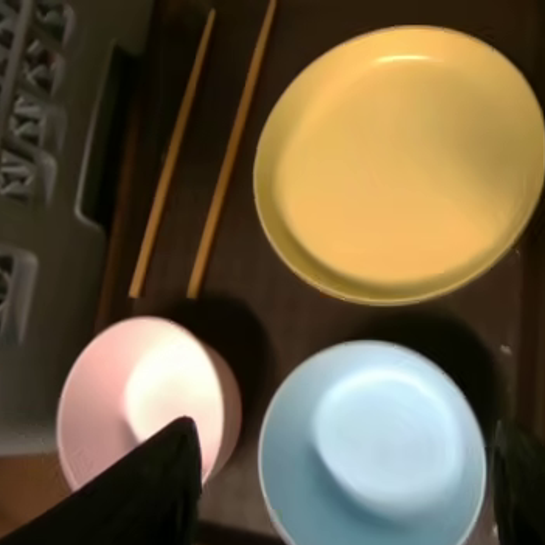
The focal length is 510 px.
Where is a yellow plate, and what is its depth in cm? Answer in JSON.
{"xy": [401, 157], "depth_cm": 33.4}
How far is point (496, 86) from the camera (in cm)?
31.8
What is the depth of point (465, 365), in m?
0.297
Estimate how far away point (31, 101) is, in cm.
33.8
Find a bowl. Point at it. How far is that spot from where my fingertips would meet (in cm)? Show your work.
Where the fingertips would meet: at (339, 462), depth ≈ 9.5 cm
Bowl: at (149, 378), depth ≈ 35.0 cm
Ahead = object depth - fingertip depth = 35.0 - 9.5 = 25.5 cm
Right of the fingertips ≈ -13.2 cm
Down from the fingertips ≈ 3.5 cm
Total distance = √(ahead² + right² + down²) = √(25.5² + (-13.2)² + 3.5²) = 28.9 cm
